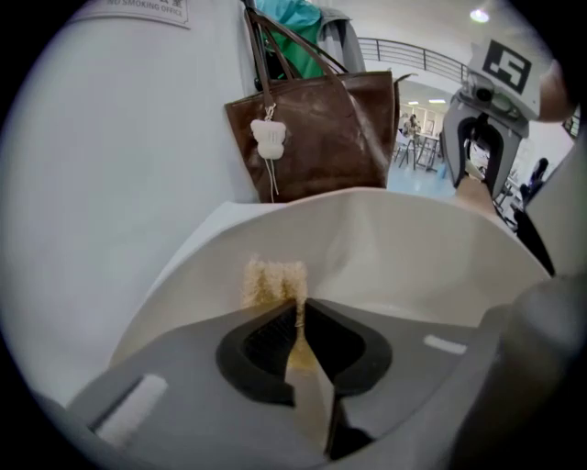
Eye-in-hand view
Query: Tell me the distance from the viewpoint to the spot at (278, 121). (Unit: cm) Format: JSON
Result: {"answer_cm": 23}
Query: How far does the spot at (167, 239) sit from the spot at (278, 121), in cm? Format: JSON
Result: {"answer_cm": 28}
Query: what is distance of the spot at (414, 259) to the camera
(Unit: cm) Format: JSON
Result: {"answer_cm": 11}
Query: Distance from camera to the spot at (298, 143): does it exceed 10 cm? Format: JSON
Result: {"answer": true}
